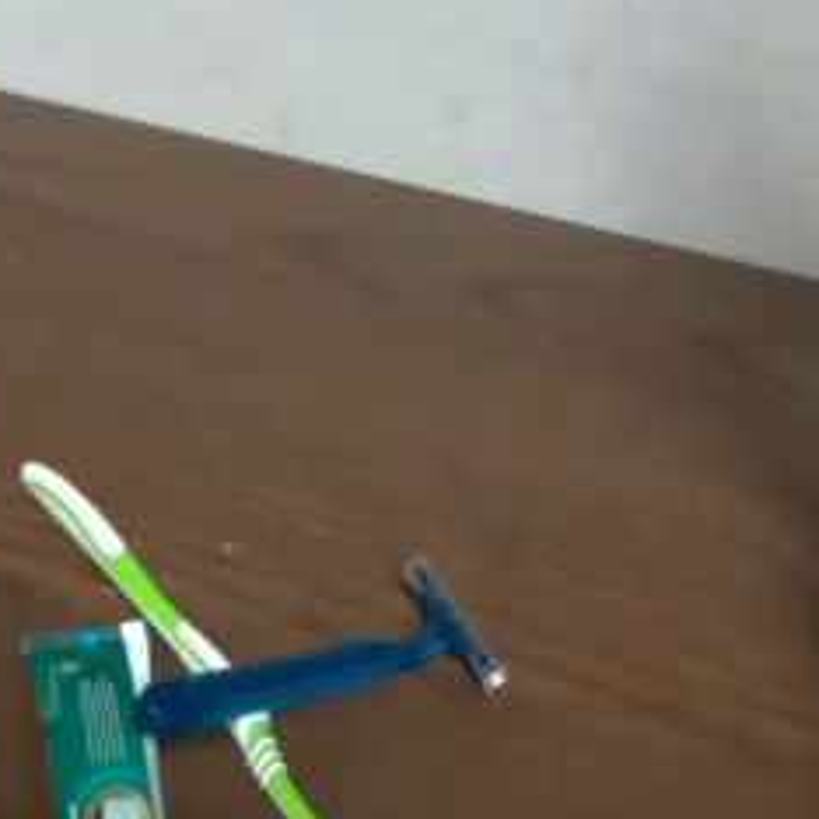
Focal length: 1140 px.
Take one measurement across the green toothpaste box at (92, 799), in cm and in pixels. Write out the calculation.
Physical size ≈ 2.3 cm
Edges: (55, 805), (159, 790)
Size in the image = √((159 - 55)² + (805 - 790)²) = 105 px
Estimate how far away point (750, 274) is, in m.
0.612
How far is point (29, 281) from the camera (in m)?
0.467
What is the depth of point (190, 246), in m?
0.515
